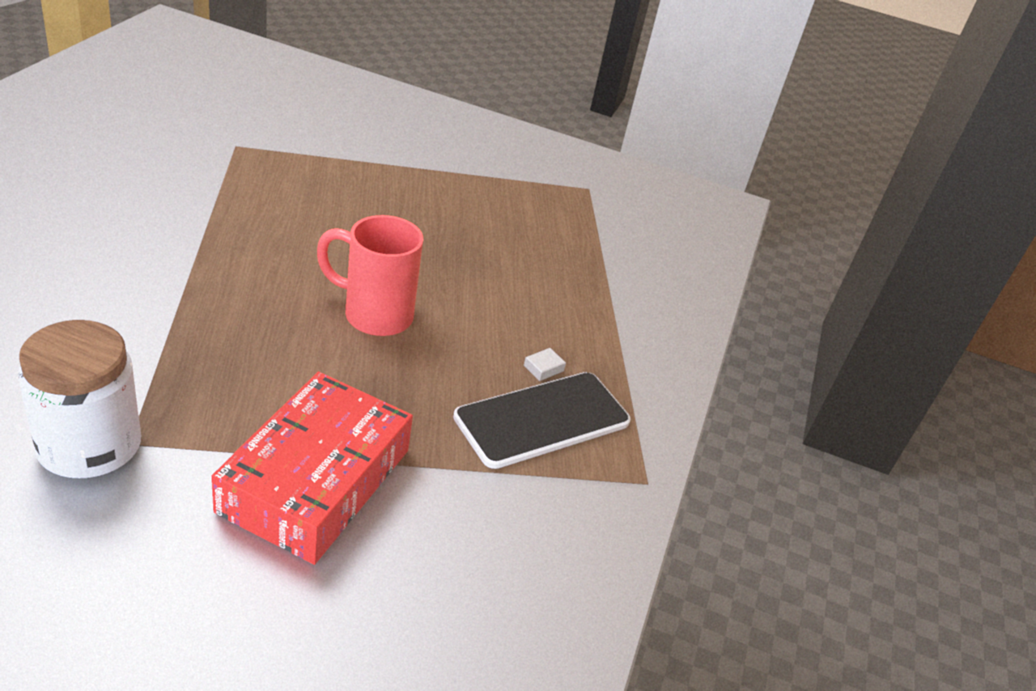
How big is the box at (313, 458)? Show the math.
Real size ≈ 14.5 cm
Opposite edges: (252, 533), (366, 394)
Size in pixels = √((366 - 252)² + (533 - 394)²) = 180 px
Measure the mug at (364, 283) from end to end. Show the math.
Real size ≈ 10.9 cm
Opposite edges: (359, 330), (373, 216)
Size in pixels = √((373 - 359)² + (330 - 216)²) = 115 px
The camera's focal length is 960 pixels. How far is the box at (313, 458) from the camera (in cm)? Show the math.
Distance from the camera = focal length · real size / size in pixels = 960 · 14.5 / 180 = 77.3 cm
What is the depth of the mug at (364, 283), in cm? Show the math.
Distance from the camera = focal length · real size / size in pixels = 960 · 10.9 / 115 = 91.0 cm
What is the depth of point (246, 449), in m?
0.73
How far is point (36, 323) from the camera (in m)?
0.86
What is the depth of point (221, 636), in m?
0.66
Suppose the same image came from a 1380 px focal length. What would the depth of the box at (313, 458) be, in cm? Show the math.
Distance from the camera = focal length · real size / size in pixels = 1380 · 14.5 / 180 = 111.2 cm
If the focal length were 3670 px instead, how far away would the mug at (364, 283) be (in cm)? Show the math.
Distance from the camera = focal length · real size / size in pixels = 3670 · 10.9 / 115 = 347.9 cm
